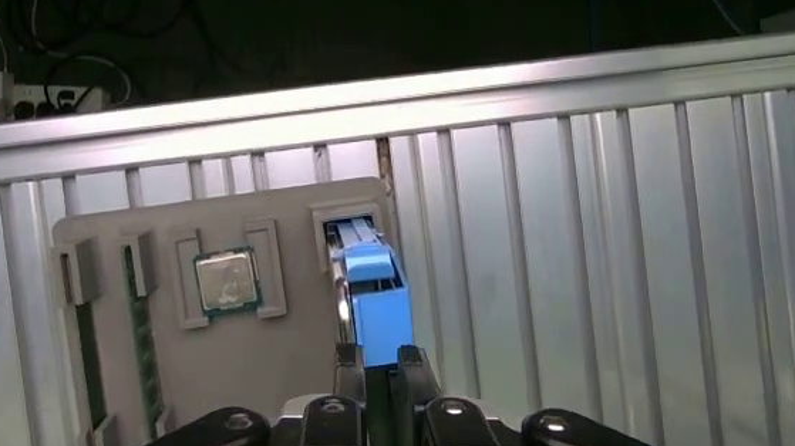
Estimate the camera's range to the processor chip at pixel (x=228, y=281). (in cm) About 33.5 centimeters
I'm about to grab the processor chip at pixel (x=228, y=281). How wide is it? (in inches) About 1.4 inches
